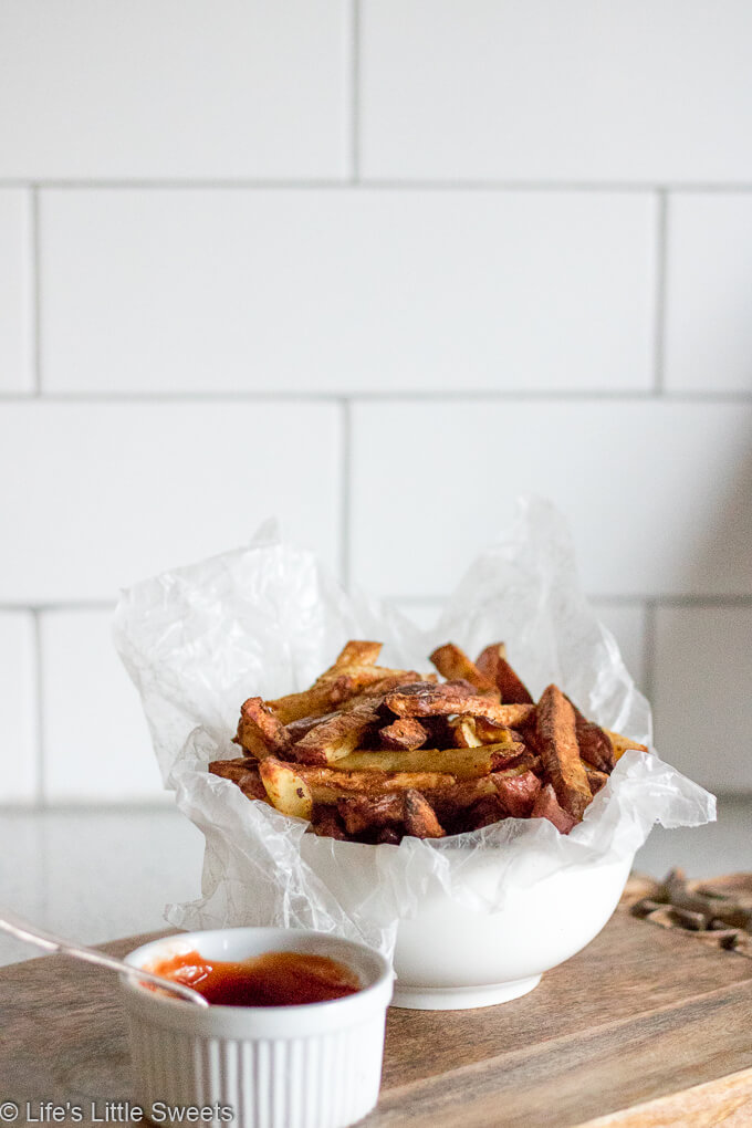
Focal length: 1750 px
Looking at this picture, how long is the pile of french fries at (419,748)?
Roughly 0.149 metres

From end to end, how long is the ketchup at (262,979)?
Roughly 0.066 metres

